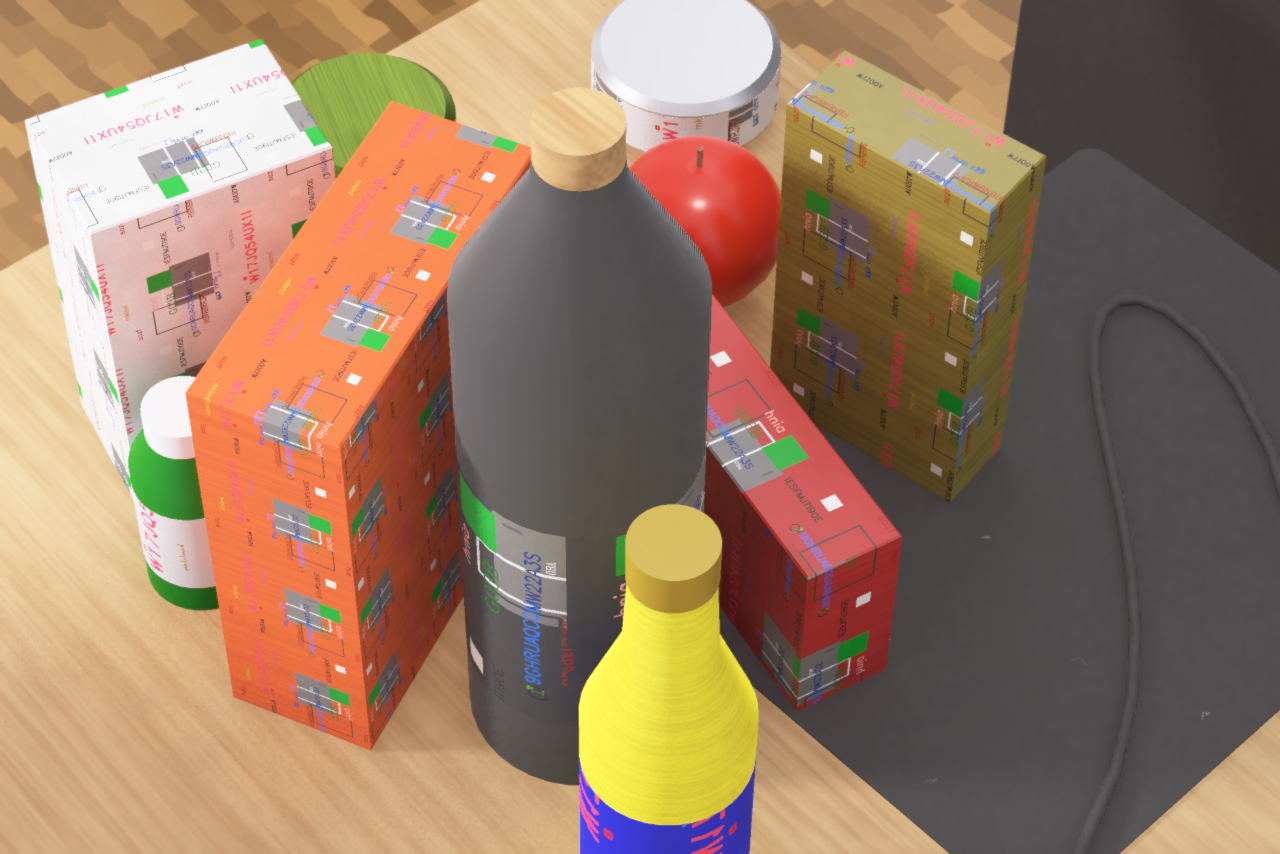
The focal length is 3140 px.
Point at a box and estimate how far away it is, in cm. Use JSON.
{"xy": [171, 219], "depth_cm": 115.6}
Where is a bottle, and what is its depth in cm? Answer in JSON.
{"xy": [568, 418], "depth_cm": 102.2}
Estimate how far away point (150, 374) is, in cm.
121.1
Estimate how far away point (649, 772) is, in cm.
102.4
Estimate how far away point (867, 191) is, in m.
1.182
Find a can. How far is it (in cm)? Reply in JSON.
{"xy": [688, 69], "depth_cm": 138.8}
